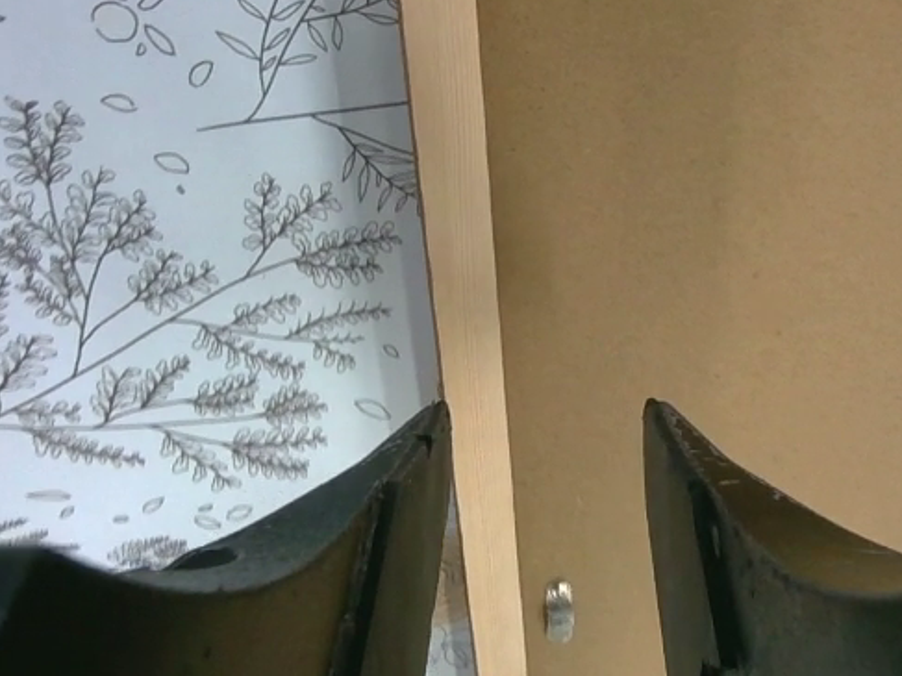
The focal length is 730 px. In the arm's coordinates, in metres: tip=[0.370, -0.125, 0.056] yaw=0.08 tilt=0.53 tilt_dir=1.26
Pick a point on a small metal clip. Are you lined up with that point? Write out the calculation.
Small metal clip: at (558, 593)
Going straight down, the gripper lands at: (508, 339)
Error right in the picture ≈ 0.015 m
Error up in the picture ≈ -0.088 m
Picture right, in the arm's axes = (cos(yaw), sin(yaw)) = (cos(0.08), sin(0.08)) = (0.997, 0.080)
Picture up, in the arm's axes = (-sin(yaw), cos(yaw)) = (-0.080, 0.997)
Move = error right × picture right + error up × picture up = 0.015 × (0.997, 0.080) + (-0.088) × (-0.080, 0.997) = (0.022, -0.087) m
New position = tip + move = (0.370, -0.125) + (0.022, -0.087) = (0.392, -0.212) m
Length of the move = √(0.022² + (-0.087)²) = 0.090 m
Lined up (within 0.02 m)? 0.090 ≥ 0.02, so no
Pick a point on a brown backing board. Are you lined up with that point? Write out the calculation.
Brown backing board: at (814, 189)
Going straight down, the gripper lands at: (508, 339)
Error right in the picture ≈ 0.082 m
Error up in the picture ≈ 0.037 m
Picture right, in the arm's axes = (cos(yaw), sin(yaw)) = (cos(0.08), sin(0.08)) = (0.997, 0.080)
Picture up, in the arm's axes = (-sin(yaw), cos(yaw)) = (-0.080, 0.997)
Move = error right × picture right + error up × picture up = 0.082 × (0.997, 0.080) + 0.037 × (-0.080, 0.997) = (0.079, 0.043) m
New position = tip + move = (0.370, -0.125) + (0.079, 0.043) = (0.449, -0.082) m
Length of the move = √(0.079² + 0.043²) = 0.090 m
Lined up (within 0.02 m)? 0.090 ≥ 0.02, so no
